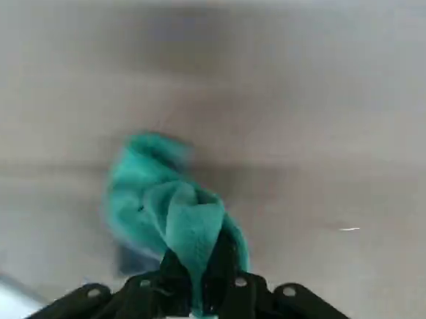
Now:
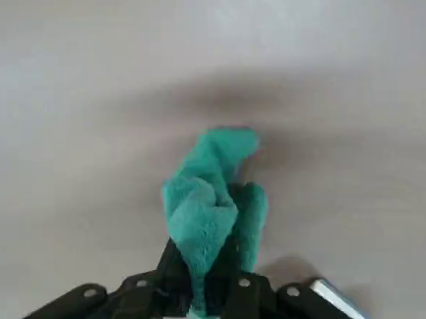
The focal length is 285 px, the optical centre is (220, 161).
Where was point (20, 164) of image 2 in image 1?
out of view
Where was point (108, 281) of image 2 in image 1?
out of view
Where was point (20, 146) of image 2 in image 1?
out of view
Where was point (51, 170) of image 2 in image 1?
out of view
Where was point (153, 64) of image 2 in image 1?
out of view
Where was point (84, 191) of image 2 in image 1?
out of view
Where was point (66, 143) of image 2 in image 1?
out of view
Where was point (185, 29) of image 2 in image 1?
out of view
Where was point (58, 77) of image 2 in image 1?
out of view
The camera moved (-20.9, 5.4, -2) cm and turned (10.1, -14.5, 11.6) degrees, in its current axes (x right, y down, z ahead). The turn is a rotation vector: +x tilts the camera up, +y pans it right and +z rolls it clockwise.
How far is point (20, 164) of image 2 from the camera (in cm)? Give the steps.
Match in image 1: out of view, so can't triangulate
Depth by eye ≈ 26.8 cm
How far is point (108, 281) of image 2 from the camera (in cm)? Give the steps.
Match in image 1: out of view, so can't triangulate
Depth by eye ≈ 31.1 cm
